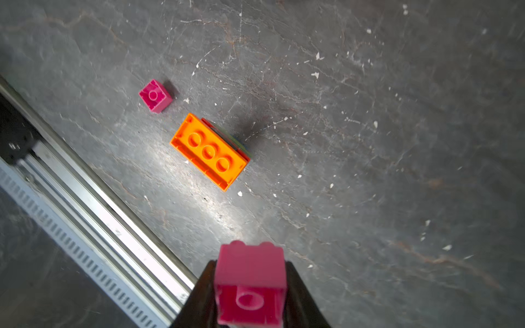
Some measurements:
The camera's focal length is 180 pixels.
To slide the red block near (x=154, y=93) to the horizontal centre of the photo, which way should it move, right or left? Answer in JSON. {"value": "right"}
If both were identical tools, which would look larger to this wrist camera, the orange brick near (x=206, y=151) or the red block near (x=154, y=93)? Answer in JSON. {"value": "the orange brick"}
